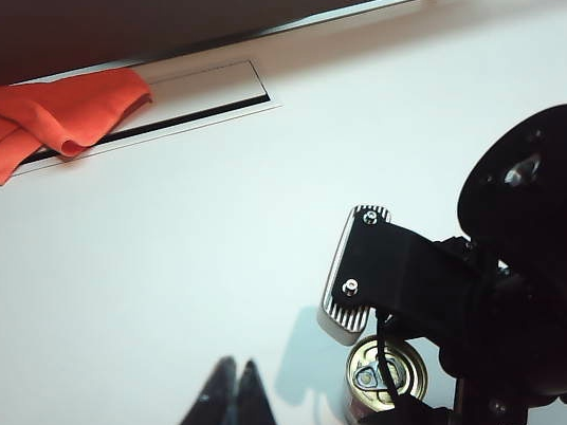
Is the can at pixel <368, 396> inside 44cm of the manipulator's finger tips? yes
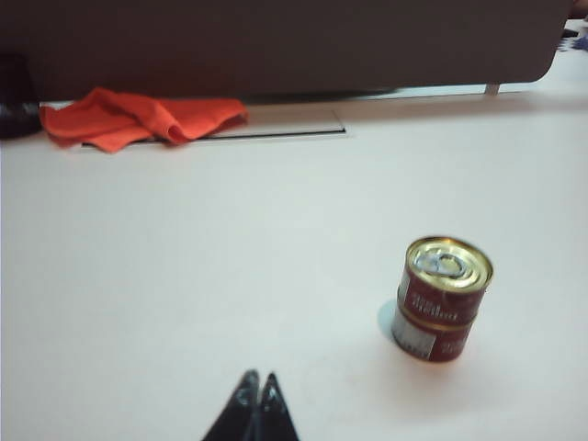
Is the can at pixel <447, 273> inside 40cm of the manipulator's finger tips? yes
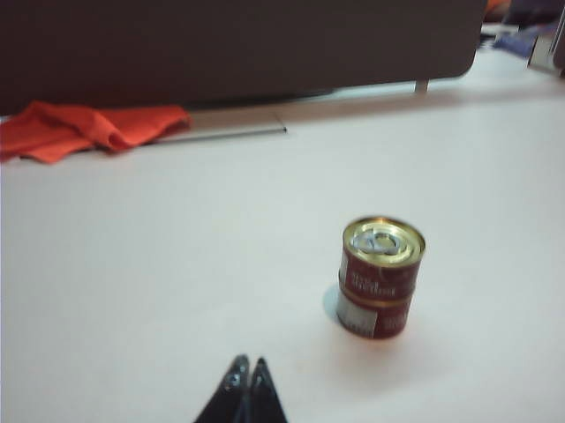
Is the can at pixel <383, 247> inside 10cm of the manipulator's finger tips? no
